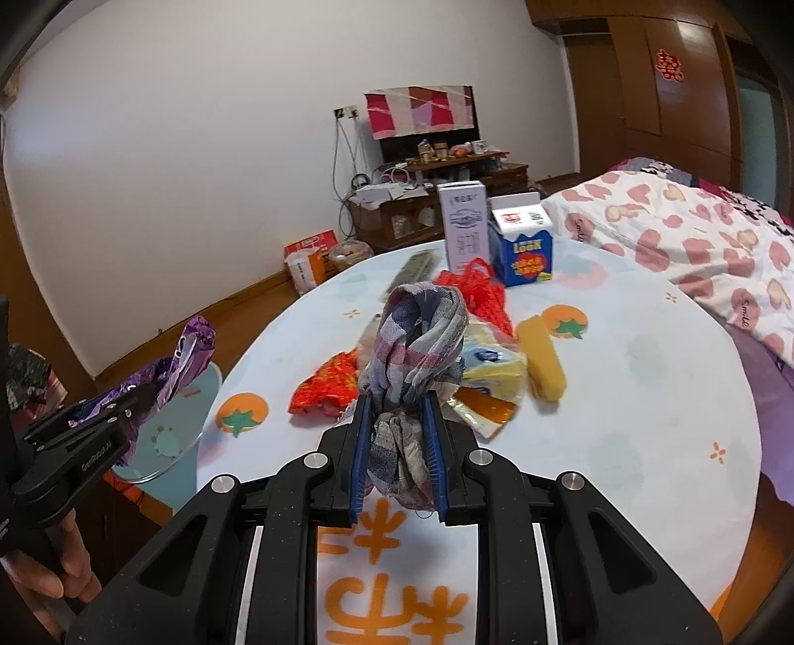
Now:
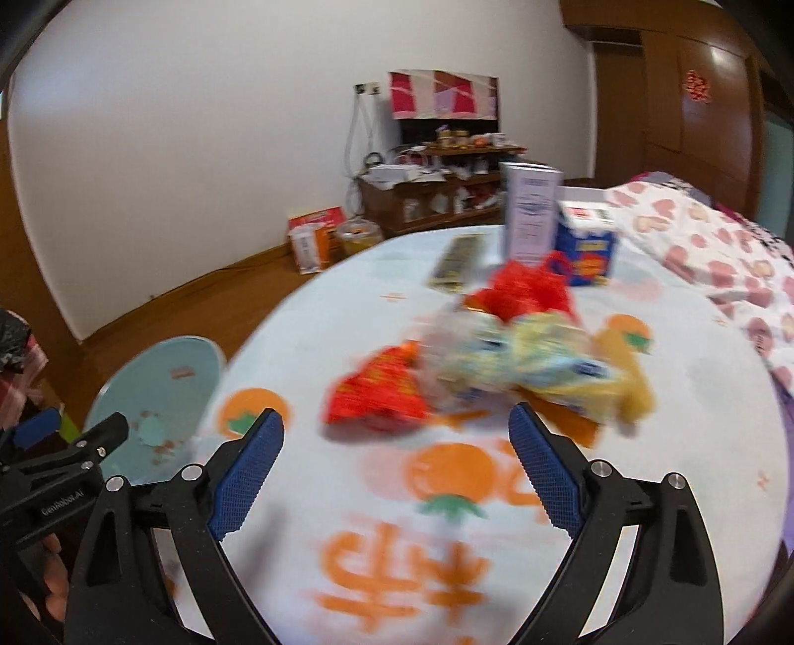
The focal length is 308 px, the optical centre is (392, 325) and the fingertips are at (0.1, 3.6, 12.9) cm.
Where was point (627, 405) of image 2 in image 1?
[540, 385]
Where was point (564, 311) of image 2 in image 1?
[488, 308]
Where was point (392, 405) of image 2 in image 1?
[337, 395]
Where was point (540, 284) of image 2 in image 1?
[466, 288]
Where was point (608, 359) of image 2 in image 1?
[515, 346]
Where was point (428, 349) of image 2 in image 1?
[362, 351]
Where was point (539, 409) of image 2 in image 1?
[455, 394]
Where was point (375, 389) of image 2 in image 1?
[323, 384]
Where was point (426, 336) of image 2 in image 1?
[361, 342]
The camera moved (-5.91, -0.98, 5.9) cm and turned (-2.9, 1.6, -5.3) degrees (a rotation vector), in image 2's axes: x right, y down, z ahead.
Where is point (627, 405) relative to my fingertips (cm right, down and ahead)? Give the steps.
Same point in image 1: (540, 385)
Lens distortion: too large to triangulate
Depth: about 16.3 cm
Right of the camera: about 16.5 cm
Down from the camera: about 5.6 cm
From the fingertips = (right, down, depth) - fingertips = (16.5, 5.6, 16.3) - (0.1, 3.6, 12.9) = (16.4, 2.0, 3.4) cm
Between the fingers? no
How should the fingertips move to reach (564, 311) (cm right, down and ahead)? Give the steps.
Same point in image 1: (488, 308)
Lens distortion: too large to triangulate
Depth: about 23.3 cm
Right of the camera: about 14.8 cm
Down from the camera: about -1.2 cm
From the fingertips = (right, down, depth) - fingertips = (14.8, -1.2, 23.3) - (0.1, 3.6, 12.9) = (14.7, -4.8, 10.4) cm
Between the fingers? no
